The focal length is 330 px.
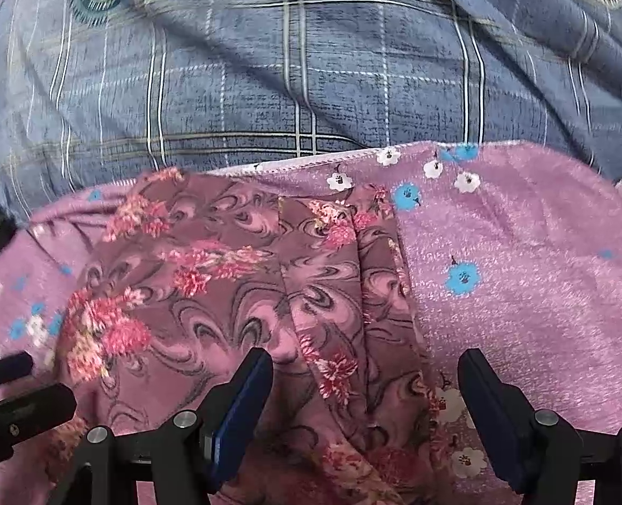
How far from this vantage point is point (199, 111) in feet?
0.92

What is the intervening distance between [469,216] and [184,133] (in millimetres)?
264

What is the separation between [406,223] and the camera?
23.6 cm

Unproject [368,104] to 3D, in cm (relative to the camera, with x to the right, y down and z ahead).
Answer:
(4.5, -12.6, 25.7)

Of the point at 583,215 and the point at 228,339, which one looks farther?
the point at 583,215

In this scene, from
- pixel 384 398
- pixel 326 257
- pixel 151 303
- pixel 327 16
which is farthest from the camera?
pixel 327 16

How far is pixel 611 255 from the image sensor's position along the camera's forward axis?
0.588 feet

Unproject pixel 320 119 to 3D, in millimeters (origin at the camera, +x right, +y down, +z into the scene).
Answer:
(5, -115, 271)

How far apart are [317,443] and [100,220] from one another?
0.32m

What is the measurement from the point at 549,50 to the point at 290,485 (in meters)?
0.38

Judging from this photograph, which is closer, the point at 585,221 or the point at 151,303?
the point at 151,303

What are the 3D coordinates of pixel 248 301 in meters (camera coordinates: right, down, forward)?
(-0.031, 0.024, 0.161)

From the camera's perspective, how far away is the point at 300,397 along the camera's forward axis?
12.3cm

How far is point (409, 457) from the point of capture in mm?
114

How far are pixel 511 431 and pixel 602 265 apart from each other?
0.20m

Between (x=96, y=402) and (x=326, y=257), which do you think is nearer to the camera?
(x=96, y=402)

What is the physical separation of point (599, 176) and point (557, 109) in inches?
3.10

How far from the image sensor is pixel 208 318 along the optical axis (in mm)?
155

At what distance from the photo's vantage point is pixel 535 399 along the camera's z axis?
0.13m

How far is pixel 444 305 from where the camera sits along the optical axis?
0.19 meters

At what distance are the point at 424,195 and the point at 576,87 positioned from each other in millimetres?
209

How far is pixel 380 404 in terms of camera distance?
132 mm

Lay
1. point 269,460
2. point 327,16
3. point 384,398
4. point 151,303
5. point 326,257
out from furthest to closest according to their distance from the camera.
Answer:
point 327,16 → point 326,257 → point 151,303 → point 384,398 → point 269,460
